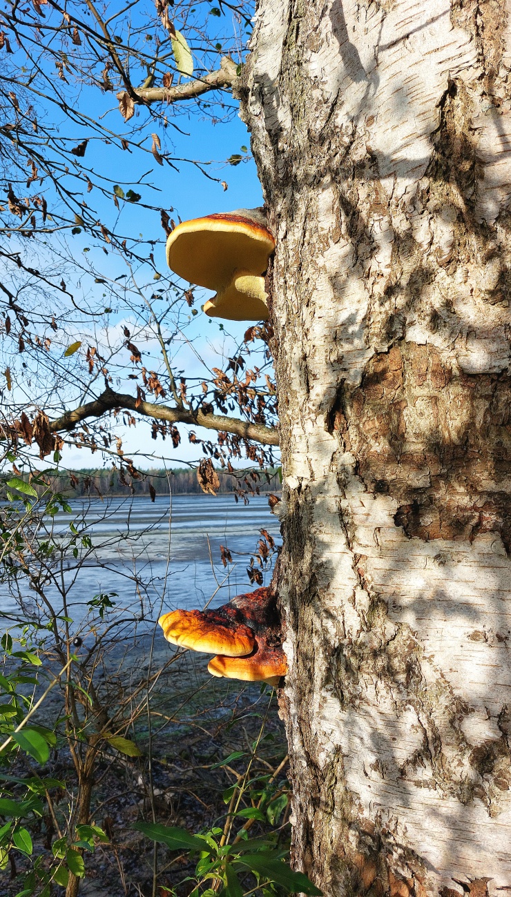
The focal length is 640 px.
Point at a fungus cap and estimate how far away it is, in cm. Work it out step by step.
Location: (226, 260)
Endpoints: (199, 218), (262, 319)
Span in pixels = √((262 − 199)² + (319 − 218)²) = 119 px
Actual span ≈ 18.5 cm
Depth = focal length × actual span / span in pixels = 640 × 18.5 / 119 = 99.5 cm
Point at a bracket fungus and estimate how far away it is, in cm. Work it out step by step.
Location: (235, 637)
Endpoints: (159, 619), (281, 648)
Span in pixels = √((281 − 159)² + (648 − 619)²) = 125 px
Actual span ≈ 16.6 cm
Depth = focal length × actual span / span in pixels = 640 × 16.6 / 125 = 85.0 cm
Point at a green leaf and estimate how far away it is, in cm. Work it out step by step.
Location: (172, 837)
Endpoints: (134, 825), (210, 849)
Span in pixels = √((210 − 134)² + (849 − 825)²) = 80 px
Actual span ≈ 8.0 cm
Depth = focal length × actual span / span in pixels = 640 × 8.0 / 80 = 64.0 cm
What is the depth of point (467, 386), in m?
0.576
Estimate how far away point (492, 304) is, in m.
0.572
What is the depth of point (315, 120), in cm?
68.2
